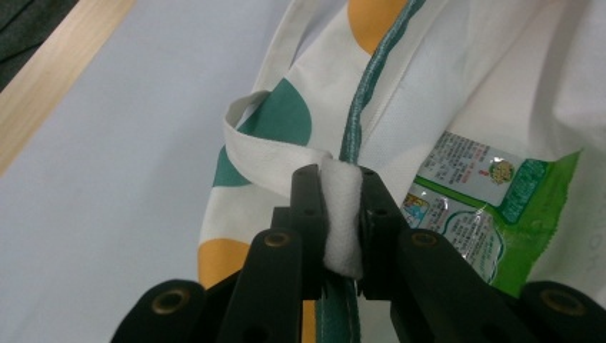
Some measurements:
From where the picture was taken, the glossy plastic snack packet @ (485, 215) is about 20.2 cm away.
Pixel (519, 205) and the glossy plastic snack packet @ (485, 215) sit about 2.4 cm from each other.
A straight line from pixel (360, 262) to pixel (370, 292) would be 0.8 cm long.
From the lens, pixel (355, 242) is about 8.6 cm away.
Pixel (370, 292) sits 7.9 cm from the camera.
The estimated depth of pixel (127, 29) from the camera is 28.2 cm.
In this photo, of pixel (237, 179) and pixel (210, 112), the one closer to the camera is pixel (237, 179).
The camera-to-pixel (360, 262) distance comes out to 8.4 cm.
